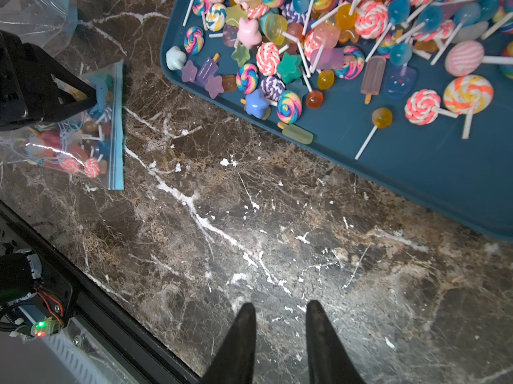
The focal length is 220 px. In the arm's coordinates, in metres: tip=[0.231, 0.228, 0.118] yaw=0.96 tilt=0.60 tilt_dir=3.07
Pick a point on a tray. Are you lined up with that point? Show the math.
Tray: pixel (473, 186)
Going straight down, the gripper lands at: (319, 254)
Gap right in the image: about 0.114 m
Gap up in the image: about 0.058 m
Image right, in the arm's axes = (cos(yaw), sin(yaw)) = (cos(0.96), sin(0.96)) = (0.574, 0.819)
Image up, in the arm's axes = (-sin(yaw), cos(yaw)) = (-0.819, 0.574)
Move = gap right * image right + gap up * image up = 0.114 * (0.574, 0.819) + 0.058 * (-0.819, 0.574) = (0.018, 0.127) m
Target = tip + move = (0.231, 0.228) + (0.018, 0.127) = (0.249, 0.355) m
Length of the move = sqrt(0.018^2 + 0.127^2) = 0.128 m
Lined up (within 0.02 m)? 0.128 >= 0.02, so no
